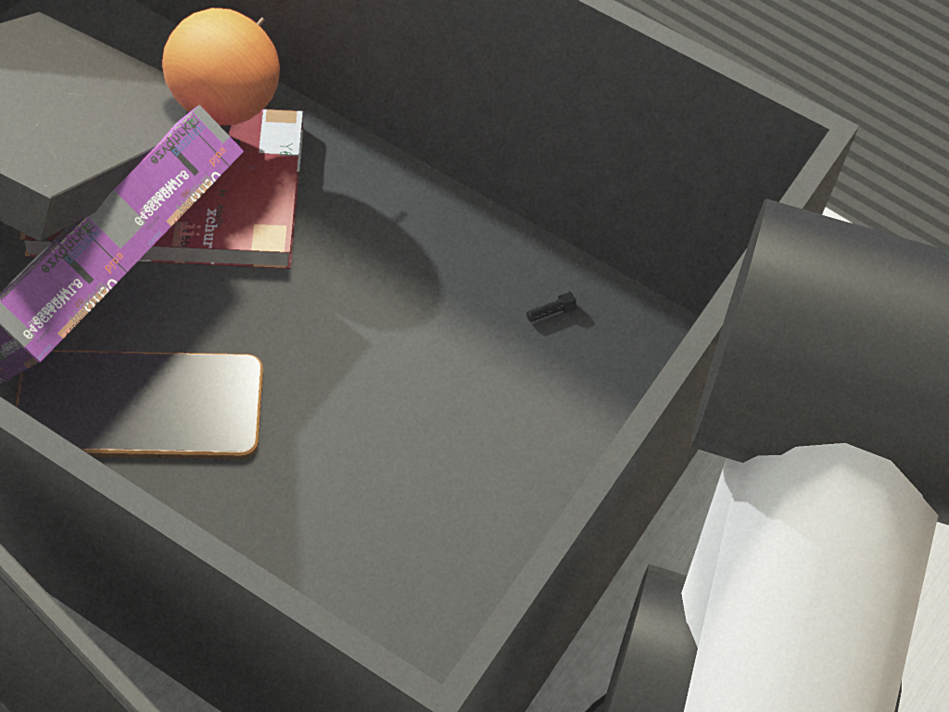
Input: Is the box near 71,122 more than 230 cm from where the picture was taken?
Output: No
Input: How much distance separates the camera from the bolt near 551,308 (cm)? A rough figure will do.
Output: 104
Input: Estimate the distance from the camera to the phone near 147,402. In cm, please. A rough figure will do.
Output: 98
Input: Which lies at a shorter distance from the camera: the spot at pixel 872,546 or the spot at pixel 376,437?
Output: spot at pixel 872,546
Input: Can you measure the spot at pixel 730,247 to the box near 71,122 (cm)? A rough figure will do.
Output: 41
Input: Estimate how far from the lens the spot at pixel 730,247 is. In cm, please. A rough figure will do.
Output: 98
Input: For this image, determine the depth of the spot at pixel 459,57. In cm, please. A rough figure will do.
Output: 100
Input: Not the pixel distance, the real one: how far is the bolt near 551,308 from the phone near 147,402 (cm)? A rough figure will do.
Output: 26
